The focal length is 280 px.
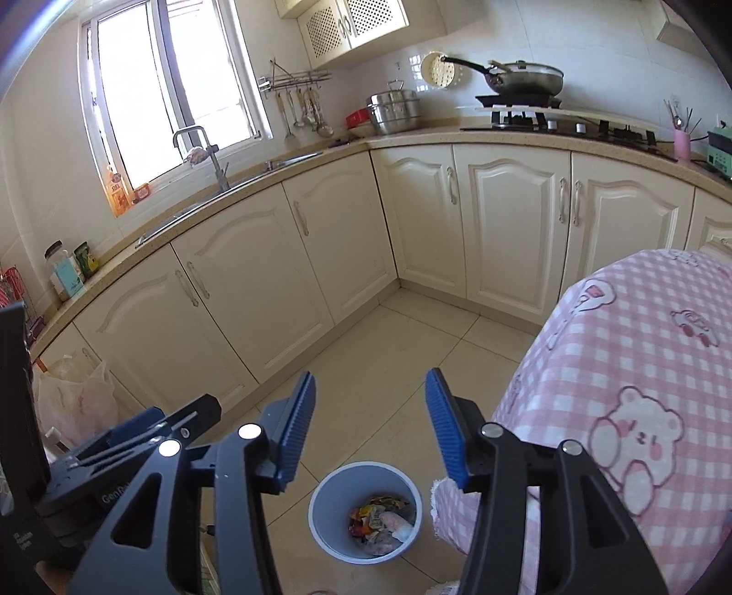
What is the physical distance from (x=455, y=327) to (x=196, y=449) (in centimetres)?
117.5

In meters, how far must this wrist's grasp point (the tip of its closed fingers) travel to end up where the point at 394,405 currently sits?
0.874

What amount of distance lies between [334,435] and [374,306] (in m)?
0.676

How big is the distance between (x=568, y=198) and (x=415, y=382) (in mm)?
804

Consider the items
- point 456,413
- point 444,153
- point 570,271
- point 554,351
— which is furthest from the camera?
point 444,153

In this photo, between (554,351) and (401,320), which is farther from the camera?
(401,320)

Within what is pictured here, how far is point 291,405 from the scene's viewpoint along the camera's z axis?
0.311ft

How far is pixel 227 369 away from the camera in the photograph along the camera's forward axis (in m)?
0.926

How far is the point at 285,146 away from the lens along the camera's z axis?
4.362ft

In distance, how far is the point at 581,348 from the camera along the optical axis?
0.533 feet

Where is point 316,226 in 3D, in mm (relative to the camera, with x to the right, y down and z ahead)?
(-194, -297, 1007)

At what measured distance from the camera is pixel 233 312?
88.4cm

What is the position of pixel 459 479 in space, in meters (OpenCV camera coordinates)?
(0.026, 0.051, 0.069)

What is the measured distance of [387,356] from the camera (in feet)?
3.714

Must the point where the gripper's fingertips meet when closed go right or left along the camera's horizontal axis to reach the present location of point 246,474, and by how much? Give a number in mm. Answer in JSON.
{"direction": "left", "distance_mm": 33}

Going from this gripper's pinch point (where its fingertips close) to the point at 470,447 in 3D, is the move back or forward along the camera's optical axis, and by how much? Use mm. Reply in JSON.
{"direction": "back", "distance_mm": 55}

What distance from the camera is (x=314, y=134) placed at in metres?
1.400

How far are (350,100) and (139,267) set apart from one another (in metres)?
1.539

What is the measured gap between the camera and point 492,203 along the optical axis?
822 mm

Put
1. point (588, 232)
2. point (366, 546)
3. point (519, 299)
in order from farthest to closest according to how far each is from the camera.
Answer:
point (519, 299), point (588, 232), point (366, 546)

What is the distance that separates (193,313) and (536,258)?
3.723ft

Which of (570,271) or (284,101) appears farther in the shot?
(284,101)

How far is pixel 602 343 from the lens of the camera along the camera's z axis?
0.158m

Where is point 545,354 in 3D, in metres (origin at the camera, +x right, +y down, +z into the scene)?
(0.169, 0.046, 0.231)

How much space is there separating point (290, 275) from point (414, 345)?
1.842ft

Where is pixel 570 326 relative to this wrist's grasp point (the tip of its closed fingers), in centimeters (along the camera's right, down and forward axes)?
(16.2, -2.1, 5.8)
